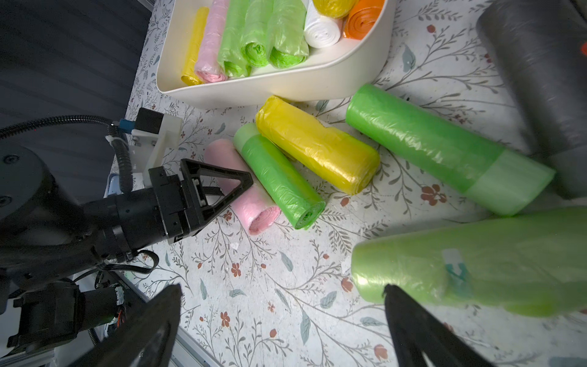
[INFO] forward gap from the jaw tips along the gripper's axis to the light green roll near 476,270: 32 mm.
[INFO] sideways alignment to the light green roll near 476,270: Right: 123 mm.
